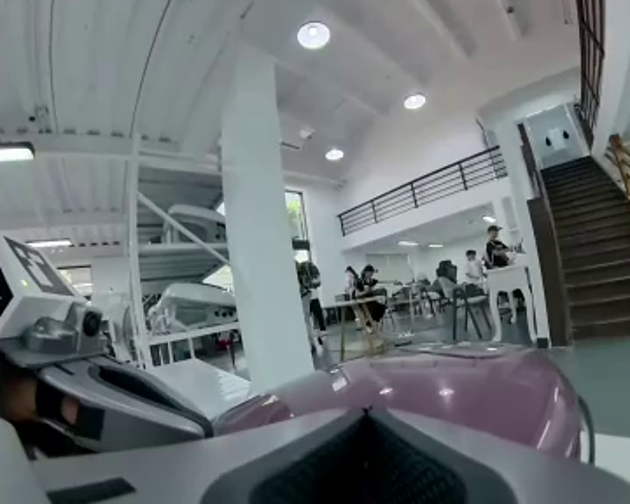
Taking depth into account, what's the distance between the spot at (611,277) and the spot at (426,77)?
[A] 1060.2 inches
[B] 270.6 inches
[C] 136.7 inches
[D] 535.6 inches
B

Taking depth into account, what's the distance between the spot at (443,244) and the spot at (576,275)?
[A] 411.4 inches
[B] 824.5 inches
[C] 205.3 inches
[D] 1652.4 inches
C

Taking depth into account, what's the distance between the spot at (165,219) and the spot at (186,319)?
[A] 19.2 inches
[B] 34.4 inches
A

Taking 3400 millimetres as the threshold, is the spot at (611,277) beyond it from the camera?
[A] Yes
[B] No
B

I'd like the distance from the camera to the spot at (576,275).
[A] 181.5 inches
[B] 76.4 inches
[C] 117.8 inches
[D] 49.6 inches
B

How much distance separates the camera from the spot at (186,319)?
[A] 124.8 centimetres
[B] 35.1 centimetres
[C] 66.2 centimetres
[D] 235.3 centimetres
A

